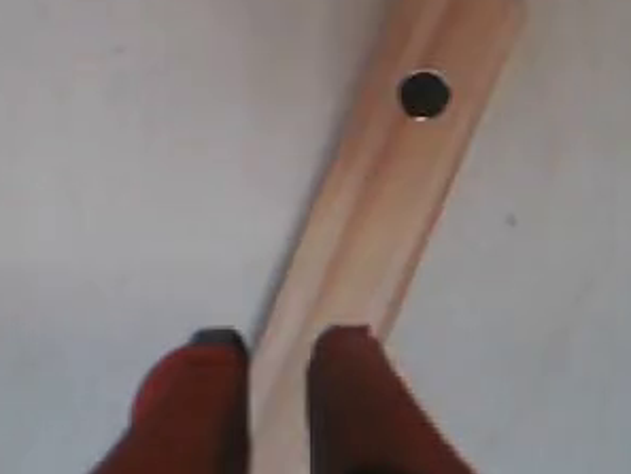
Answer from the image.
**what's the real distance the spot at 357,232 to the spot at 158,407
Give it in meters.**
0.067 m.

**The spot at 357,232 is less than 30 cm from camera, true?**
Yes.

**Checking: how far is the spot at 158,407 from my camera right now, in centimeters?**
9.8 cm.

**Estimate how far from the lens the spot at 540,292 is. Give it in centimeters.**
16.4 cm.

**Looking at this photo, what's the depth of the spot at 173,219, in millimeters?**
162 mm.

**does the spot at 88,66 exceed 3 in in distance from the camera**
Yes.

